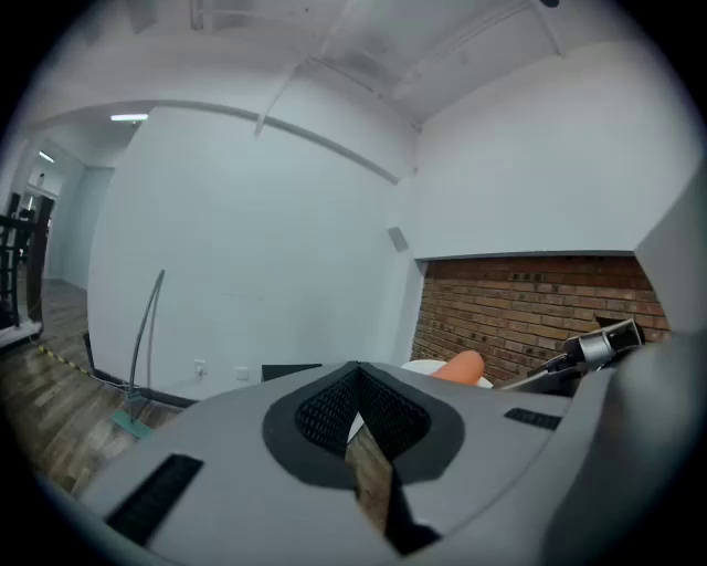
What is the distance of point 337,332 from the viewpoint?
3.973 ft

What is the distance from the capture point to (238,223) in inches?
33.79

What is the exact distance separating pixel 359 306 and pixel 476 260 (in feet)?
3.081

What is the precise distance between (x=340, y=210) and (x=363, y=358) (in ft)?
3.960

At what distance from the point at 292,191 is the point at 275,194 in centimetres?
11.2

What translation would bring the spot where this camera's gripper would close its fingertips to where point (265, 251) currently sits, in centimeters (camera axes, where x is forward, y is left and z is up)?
(84.1, 56.5, 24.1)

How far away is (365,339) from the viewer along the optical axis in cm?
133.4

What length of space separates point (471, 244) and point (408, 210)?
60.2cm

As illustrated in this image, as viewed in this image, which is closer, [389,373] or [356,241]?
[389,373]

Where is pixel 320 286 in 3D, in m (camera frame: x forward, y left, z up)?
(1.137, 0.240, -0.035)

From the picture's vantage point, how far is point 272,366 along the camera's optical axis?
3.042 ft

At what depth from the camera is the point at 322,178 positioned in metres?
1.090

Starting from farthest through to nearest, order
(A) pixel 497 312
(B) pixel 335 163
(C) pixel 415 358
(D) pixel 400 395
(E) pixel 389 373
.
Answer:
(C) pixel 415 358 > (B) pixel 335 163 > (A) pixel 497 312 > (E) pixel 389 373 > (D) pixel 400 395

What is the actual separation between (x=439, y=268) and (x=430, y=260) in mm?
127

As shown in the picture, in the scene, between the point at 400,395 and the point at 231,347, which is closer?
the point at 400,395

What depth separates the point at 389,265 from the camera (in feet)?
4.667

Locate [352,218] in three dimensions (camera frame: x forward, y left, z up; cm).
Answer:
(122.8, 2.1, 48.6)

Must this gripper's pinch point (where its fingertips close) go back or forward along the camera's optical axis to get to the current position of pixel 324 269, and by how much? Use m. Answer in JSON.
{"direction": "forward", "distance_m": 1.033}

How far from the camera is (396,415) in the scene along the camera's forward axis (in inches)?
2.78

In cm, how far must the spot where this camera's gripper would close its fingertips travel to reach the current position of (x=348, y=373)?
1.9

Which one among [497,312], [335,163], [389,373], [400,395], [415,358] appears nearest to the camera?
[400,395]

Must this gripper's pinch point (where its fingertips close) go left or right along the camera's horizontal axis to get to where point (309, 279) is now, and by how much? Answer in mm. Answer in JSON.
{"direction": "left", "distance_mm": 316}

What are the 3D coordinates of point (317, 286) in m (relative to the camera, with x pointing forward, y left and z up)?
(1.125, 0.261, -0.035)

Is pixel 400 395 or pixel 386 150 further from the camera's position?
pixel 386 150

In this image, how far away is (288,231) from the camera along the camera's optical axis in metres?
1.011

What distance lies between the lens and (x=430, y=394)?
0.222 feet

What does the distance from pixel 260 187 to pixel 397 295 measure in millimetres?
1292
